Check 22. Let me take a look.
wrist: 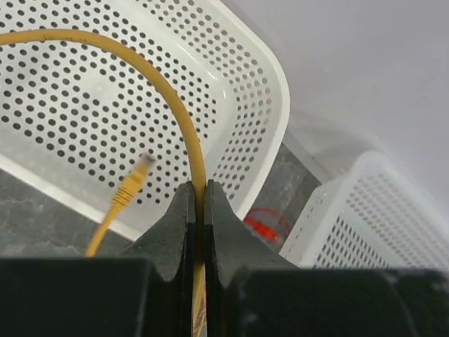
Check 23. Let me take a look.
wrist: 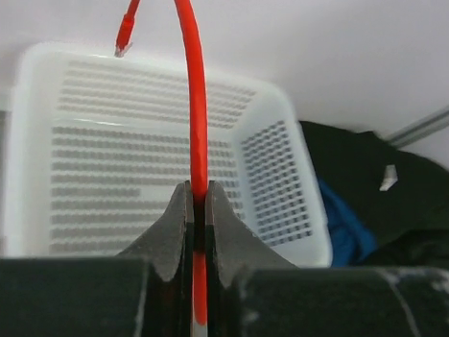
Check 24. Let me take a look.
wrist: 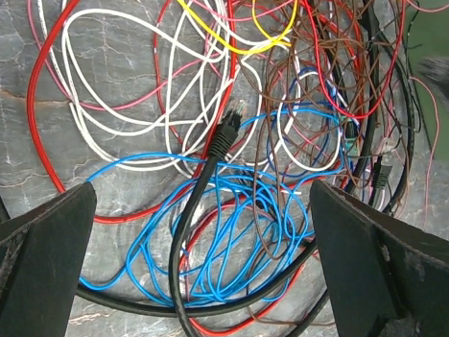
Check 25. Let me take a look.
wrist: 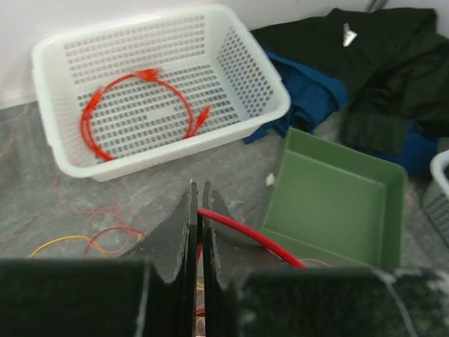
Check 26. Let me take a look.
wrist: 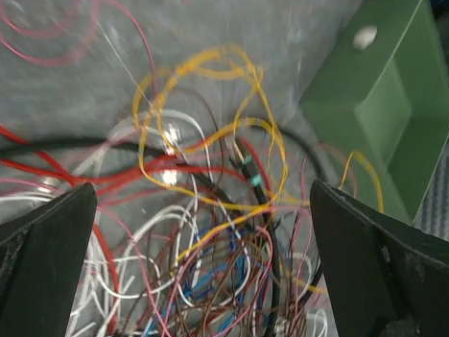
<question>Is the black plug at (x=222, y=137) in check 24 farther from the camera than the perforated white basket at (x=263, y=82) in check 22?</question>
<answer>No.</answer>
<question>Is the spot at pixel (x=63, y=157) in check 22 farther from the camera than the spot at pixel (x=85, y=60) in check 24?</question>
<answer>Yes.</answer>
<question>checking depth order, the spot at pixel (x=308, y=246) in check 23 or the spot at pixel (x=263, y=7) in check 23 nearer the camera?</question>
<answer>The spot at pixel (x=263, y=7) in check 23.</answer>
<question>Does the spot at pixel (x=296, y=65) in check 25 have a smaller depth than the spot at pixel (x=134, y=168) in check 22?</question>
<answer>No.</answer>
